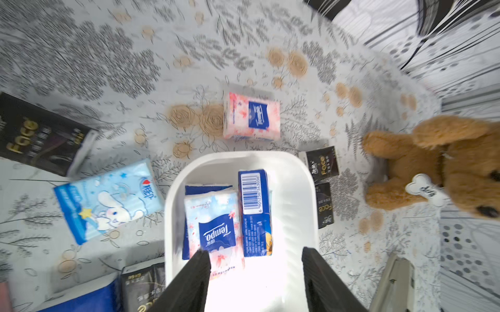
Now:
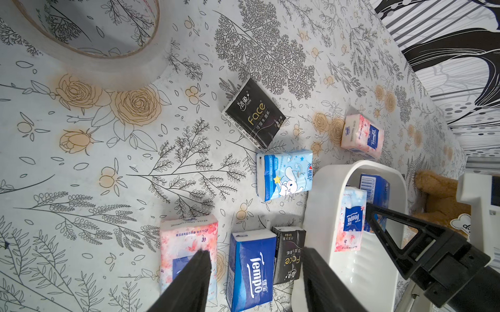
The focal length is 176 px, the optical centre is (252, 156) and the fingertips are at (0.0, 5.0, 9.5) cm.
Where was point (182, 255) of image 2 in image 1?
out of view
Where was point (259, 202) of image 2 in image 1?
[98, 241]
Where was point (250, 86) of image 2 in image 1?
[3, 103]
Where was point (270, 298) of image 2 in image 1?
out of view
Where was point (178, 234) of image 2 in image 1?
out of view
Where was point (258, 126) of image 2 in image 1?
[33, 152]
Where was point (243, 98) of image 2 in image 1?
out of view
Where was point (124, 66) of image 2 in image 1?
out of view
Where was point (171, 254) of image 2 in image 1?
out of view
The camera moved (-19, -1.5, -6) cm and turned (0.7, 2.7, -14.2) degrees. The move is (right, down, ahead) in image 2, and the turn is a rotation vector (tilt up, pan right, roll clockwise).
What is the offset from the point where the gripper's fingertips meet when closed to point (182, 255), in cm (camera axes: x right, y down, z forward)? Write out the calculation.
Same point in image 1: out of view, so can't triangulate
Depth ~ 15.9 cm
Right of the camera ~ -6.3 cm
Down from the camera ~ 8.4 cm
Offset = (right, down, depth) - fingertips = (-6.3, 8.4, 15.9) - (0.0, 5.0, 9.5) = (-6.3, 3.4, 6.4) cm
Would the fingertips close on that exact spot? no
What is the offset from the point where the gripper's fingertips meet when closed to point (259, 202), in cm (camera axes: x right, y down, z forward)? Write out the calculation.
Same point in image 1: (98, 241)
Lens distortion: small
Without the rotation = (98, 241) rotated by (-0.7, -2.7, 14.2) degrees = (64, 204)
Parallax in x = 64 - 259 = -195 px
Pixels from centre = 64 - 252 = -188 px
Depth = (focal length * move right - pixels from centre * move ahead) / parallax = (176 * (-19) - (-188) * (-6)) / (-195) = (-3344 - 1128) / (-195) = -4472 / (-195) = 22.9 cm
Right of the camera ~ 0.9 cm
Down from the camera ~ 5.5 cm
Offset = (right, down, depth) - fingertips = (0.9, 5.5, 22.9) - (0.0, 5.0, 9.5) = (0.9, 0.5, 13.4) cm
Would the fingertips close on that exact spot? no
